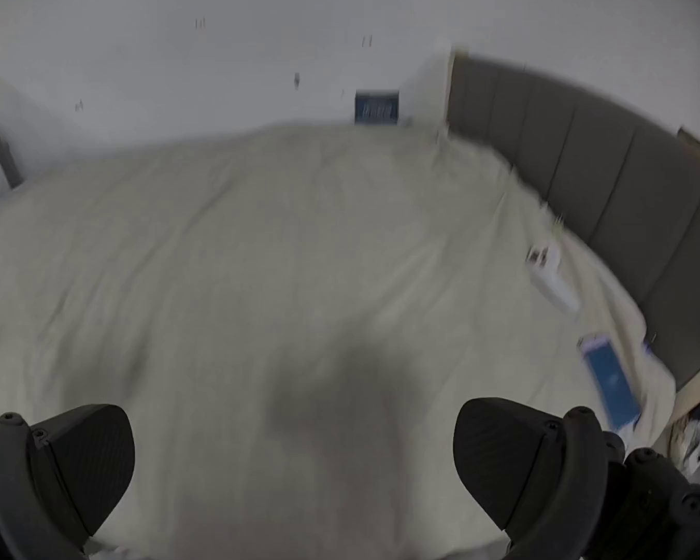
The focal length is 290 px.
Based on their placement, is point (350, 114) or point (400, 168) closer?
point (400, 168)

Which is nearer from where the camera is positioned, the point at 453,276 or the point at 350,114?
the point at 453,276

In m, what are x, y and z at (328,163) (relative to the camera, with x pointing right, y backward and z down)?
(-0.046, -0.660, -0.274)

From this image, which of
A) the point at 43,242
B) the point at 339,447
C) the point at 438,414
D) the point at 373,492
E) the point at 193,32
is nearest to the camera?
the point at 373,492

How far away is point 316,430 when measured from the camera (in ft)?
0.91

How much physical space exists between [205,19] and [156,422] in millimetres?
1201

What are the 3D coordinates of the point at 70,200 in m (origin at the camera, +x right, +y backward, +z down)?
(-0.781, -0.548, -0.216)

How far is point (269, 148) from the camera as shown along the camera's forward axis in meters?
0.73

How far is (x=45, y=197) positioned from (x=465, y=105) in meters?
1.45

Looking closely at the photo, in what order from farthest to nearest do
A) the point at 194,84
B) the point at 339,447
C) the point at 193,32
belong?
the point at 194,84, the point at 193,32, the point at 339,447

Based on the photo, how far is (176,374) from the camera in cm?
29.8

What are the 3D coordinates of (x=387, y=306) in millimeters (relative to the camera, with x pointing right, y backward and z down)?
(49, -386, 35)

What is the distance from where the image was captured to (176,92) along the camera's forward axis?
0.84 meters

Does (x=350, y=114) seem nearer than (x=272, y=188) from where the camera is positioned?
No

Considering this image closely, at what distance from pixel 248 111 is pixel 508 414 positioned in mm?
1215

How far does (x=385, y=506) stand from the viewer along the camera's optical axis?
0.23m

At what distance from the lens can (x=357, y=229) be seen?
49.0 centimetres

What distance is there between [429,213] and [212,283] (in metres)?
0.39

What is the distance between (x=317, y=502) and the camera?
0.746 ft

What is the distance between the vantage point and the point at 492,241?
475mm

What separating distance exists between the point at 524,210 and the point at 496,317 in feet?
0.93

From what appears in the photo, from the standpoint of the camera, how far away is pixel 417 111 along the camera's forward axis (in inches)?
42.47

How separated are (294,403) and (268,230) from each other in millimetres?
297
